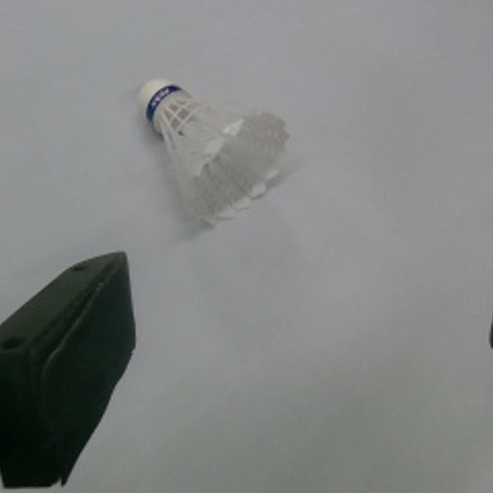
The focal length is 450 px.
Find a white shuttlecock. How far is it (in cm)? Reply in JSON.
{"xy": [224, 140], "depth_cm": 19.2}
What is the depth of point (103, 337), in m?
0.080
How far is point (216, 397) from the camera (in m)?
0.205
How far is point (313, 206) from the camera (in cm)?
25.9
